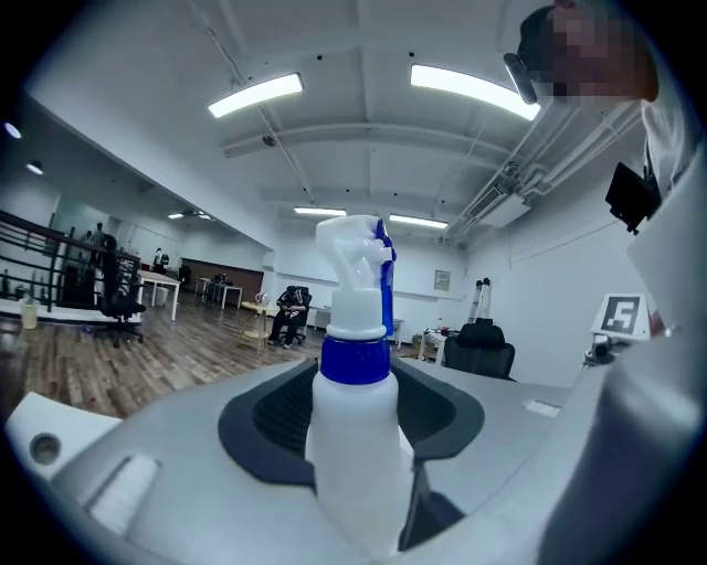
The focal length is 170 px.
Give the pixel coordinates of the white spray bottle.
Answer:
(354, 375)

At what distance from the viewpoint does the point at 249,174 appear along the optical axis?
10.059 ft

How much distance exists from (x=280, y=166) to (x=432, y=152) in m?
2.792

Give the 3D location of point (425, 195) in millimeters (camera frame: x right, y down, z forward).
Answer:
(1496, -1723, 3031)

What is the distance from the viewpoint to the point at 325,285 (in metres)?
4.528

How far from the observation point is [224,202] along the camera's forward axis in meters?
2.780

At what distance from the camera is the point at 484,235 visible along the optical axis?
326.0 centimetres

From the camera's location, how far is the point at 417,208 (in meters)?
3.337

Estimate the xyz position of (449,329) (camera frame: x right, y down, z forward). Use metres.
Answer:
(1.321, 0.677, 2.049)

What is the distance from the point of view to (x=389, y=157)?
2347mm

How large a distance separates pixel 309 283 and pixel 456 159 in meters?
4.303

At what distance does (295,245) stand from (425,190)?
3.725 meters

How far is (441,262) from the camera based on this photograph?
4.179 m

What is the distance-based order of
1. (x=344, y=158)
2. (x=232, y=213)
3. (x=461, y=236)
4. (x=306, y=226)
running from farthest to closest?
(x=306, y=226)
(x=461, y=236)
(x=232, y=213)
(x=344, y=158)

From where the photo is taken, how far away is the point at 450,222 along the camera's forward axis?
10.686 ft

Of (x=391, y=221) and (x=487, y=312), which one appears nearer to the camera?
(x=487, y=312)

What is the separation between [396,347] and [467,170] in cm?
390.3

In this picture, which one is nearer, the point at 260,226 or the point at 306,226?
the point at 260,226
